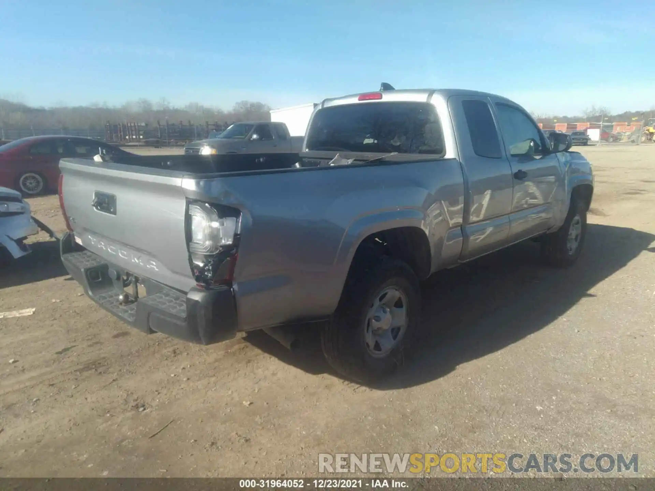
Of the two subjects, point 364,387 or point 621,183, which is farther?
point 621,183

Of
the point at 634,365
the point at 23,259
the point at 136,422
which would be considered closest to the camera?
the point at 136,422

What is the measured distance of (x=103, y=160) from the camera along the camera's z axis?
11.9 feet

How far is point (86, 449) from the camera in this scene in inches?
108

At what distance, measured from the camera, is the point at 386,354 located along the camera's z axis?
3.51m

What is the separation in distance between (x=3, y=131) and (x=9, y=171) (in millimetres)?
34421

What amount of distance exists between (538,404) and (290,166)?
3.05 metres

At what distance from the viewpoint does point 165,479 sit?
2.53m

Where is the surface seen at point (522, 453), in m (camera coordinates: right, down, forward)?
(1.10, 1.17, 2.75)

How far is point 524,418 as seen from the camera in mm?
3057

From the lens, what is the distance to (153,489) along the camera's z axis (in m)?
2.45

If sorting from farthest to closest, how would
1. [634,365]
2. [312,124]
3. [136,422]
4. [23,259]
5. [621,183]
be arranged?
1. [621,183]
2. [23,259]
3. [312,124]
4. [634,365]
5. [136,422]

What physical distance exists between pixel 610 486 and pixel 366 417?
134 centimetres

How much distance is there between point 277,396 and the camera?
3.30 meters

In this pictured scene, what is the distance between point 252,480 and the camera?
2529mm

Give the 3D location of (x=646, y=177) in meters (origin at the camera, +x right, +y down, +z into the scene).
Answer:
(10.83, -2.32, 16.58)

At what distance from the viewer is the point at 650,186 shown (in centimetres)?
1412

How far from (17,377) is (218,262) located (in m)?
2.08

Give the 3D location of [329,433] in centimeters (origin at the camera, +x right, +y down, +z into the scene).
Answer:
(1, 112, 290)

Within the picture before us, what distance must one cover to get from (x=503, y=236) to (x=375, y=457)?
8.76ft

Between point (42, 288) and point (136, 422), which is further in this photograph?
point (42, 288)

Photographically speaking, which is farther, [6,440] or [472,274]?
[472,274]

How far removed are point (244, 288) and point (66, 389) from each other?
1696 millimetres
